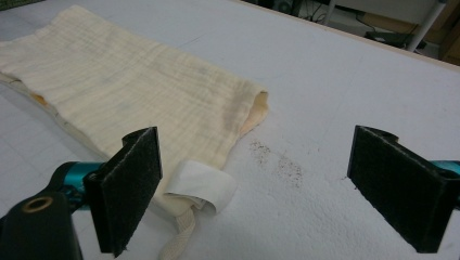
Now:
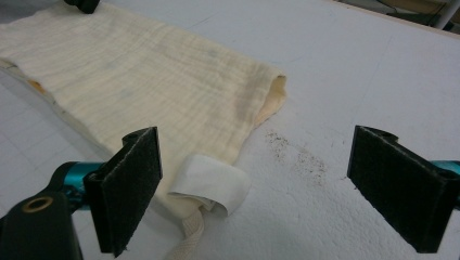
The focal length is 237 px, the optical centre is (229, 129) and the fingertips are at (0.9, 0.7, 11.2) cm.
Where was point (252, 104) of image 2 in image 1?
[238, 116]
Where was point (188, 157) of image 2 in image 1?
[181, 163]
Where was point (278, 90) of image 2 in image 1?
[261, 104]
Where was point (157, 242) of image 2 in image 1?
[153, 237]
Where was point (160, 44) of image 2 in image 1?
[154, 62]
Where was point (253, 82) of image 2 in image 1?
[238, 97]
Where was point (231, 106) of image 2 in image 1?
[219, 118]
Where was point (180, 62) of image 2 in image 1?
[173, 78]
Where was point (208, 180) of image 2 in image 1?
[200, 182]
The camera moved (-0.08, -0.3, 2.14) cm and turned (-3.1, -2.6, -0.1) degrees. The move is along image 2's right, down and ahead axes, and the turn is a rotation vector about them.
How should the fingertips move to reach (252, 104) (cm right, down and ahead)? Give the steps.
Match in image 1: (238, 116)
Lens distortion: small
With the camera's turn undone = (238, 116) rotated by (3.1, 2.6, 0.1) degrees = (249, 103)
Shift in x = 249 - 252 = -3 px, too small to triangulate
Depth ≈ 17.4 cm
Right of the camera = (x - centre x) × depth / focal length = (252 - 229) × 17.4 / 237 = 1.7 cm
Down from the camera = (y - centre y) × depth / focal length = (104 - 129) × 17.4 / 237 = -1.8 cm
From the fingertips = (right, down, depth) - fingertips = (1.7, -1.8, 17.4) - (0.9, 0.7, 11.2) = (0.8, -2.5, 6.2) cm
Between the fingers? no
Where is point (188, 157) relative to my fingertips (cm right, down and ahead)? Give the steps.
Match in image 1: (181, 163)
Lens distortion: small
With the camera's turn undone = (181, 163) rotated by (3.1, 2.6, 0.1) degrees = (192, 150)
Shift in y = 150 - 157 = -7 px, too small to triangulate
Depth ≈ 15.4 cm
Right of the camera = (x - centre x) × depth / focal length = (188 - 229) × 15.4 / 237 = -2.7 cm
Down from the camera = (y - centre y) × depth / focal length = (157 - 129) × 15.4 / 237 = 1.8 cm
From the fingertips = (right, down, depth) - fingertips = (-2.7, 1.8, 15.4) - (0.9, 0.7, 11.2) = (-3.6, 1.1, 4.2) cm
Between the fingers? no
